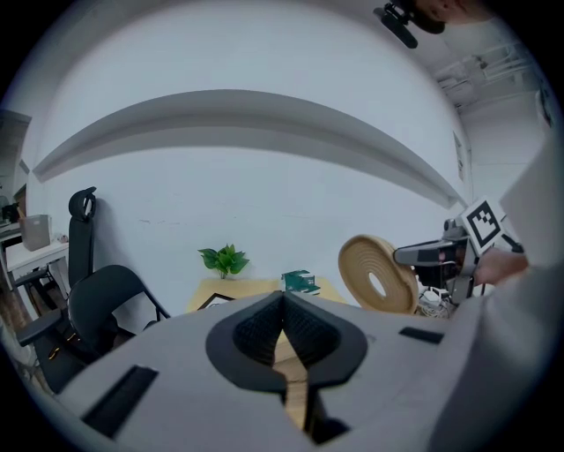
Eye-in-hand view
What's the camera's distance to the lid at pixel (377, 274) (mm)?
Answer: 231 mm
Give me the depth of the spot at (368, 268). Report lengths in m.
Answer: 0.248 m
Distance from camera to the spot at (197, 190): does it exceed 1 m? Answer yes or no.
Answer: No
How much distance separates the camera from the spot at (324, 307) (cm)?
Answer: 7.6 cm
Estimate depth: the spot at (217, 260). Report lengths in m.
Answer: 0.500 m
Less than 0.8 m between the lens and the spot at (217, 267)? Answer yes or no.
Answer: Yes
